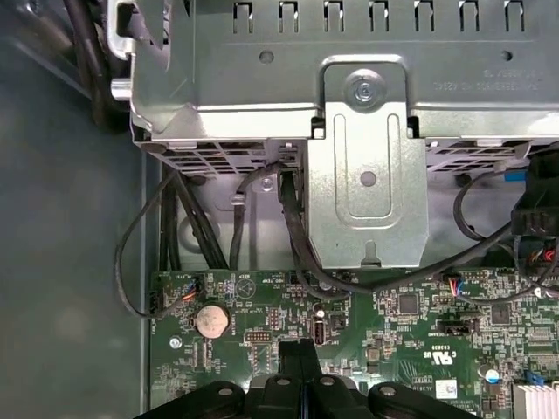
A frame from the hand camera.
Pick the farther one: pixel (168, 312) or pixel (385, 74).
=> pixel (168, 312)
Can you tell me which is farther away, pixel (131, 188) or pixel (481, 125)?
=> pixel (131, 188)
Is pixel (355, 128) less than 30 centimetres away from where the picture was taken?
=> yes
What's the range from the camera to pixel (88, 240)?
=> 15.5 centimetres
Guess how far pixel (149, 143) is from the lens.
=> 14.9 centimetres
